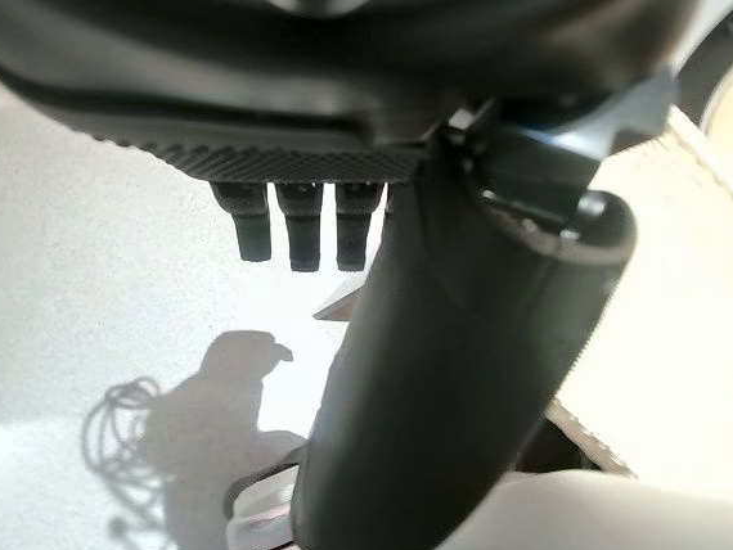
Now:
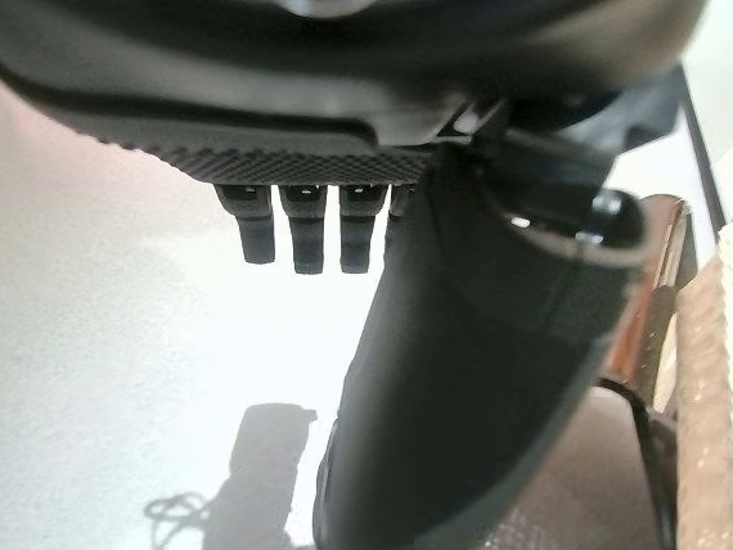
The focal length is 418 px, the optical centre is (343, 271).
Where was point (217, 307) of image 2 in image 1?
[140, 181]
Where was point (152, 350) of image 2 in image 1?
[69, 217]
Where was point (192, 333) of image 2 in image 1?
[112, 204]
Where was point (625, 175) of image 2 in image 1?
hidden
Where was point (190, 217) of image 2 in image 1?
hidden
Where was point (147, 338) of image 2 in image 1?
[64, 205]
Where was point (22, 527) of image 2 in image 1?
out of view
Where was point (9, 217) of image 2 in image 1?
out of view
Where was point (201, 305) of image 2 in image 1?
[122, 177]
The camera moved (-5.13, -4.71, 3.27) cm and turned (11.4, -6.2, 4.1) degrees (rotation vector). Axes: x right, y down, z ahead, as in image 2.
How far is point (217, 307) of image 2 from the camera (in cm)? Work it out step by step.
Match in image 1: (140, 181)
Lens distortion: small
Corrected for the turn = (140, 181) rotated by (-11.4, 6.2, -4.1) degrees = (194, 280)
Disparity in y = 280 - 307 = -27 px
Pixels from centre = 280 - 271 = 9 px
Depth = (focal length × move down - pixels from centre × move ahead) / disparity = (418 × (-4.71) - 9 × 3.27) / (-27) = (-1968.78 - 29.43) / (-27) = -1998.21 / (-27) = 74.0 cm
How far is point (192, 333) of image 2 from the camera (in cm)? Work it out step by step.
Match in image 1: (112, 204)
Lens distortion: small
Corrected for the turn = (112, 204) rotated by (-11.4, 6.2, -4.1) degrees = (168, 303)
Disparity in y = 303 - 333 = -30 px
Pixels from centre = 303 - 271 = 32 px
Depth = (focal length × move down - pixels from centre × move ahead) / disparity = (418 × (-4.71) - 32 × 3.27) / (-30) = (-1968.78 - 104.64) / (-30) = -2073.42 / (-30) = 69.1 cm
